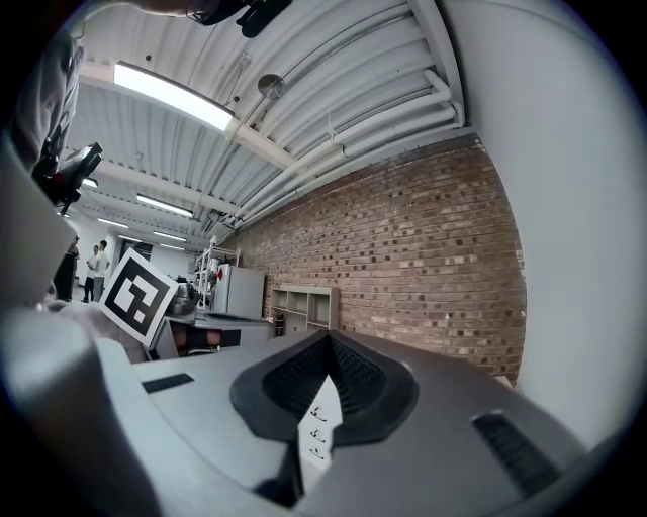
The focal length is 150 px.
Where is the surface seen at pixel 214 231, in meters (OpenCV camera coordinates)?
(-3.018, -0.702, 3.572)

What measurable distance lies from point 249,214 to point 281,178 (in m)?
1.224

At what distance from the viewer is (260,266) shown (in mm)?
2356

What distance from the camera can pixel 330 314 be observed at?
1196 mm

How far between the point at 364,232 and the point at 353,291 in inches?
19.96

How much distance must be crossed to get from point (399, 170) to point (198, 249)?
516.8 centimetres

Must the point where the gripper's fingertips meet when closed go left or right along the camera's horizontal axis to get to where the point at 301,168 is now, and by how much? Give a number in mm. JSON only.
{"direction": "left", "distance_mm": 253}

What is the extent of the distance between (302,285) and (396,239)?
105.7 cm

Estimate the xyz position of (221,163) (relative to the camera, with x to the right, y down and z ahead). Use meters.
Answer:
(-1.495, -1.349, 1.730)

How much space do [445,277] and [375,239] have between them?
586 millimetres

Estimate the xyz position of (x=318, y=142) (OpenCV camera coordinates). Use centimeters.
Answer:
(-9.1, -129.5, 149.2)

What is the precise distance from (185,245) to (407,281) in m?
5.287

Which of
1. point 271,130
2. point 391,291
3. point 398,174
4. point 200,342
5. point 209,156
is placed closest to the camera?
point 200,342

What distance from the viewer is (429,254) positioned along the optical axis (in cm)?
93.4

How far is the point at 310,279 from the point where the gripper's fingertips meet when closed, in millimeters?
1501

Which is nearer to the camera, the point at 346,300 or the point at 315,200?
the point at 346,300

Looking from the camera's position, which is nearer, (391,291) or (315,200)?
(391,291)

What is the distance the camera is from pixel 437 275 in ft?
2.886

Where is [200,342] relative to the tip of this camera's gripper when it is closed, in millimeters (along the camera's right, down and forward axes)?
(-129, 39, 18)

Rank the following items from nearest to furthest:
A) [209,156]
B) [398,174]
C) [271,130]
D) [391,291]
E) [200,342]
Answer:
[200,342] → [391,291] → [398,174] → [271,130] → [209,156]

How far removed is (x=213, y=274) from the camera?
95.69 inches

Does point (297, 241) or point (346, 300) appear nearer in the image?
point (346, 300)

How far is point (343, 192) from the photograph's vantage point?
1.532 meters

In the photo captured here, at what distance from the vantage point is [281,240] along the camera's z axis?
207.8cm

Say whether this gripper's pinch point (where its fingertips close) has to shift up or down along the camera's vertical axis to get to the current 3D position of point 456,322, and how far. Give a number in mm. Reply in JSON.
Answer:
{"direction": "down", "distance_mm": 350}

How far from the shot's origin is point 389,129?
37.49 inches

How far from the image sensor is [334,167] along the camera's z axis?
4.835ft
